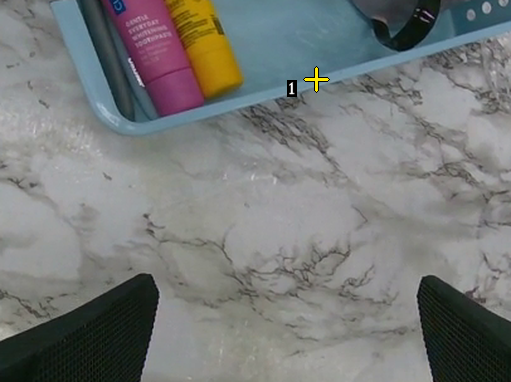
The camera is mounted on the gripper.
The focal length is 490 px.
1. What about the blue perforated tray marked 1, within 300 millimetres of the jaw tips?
yep
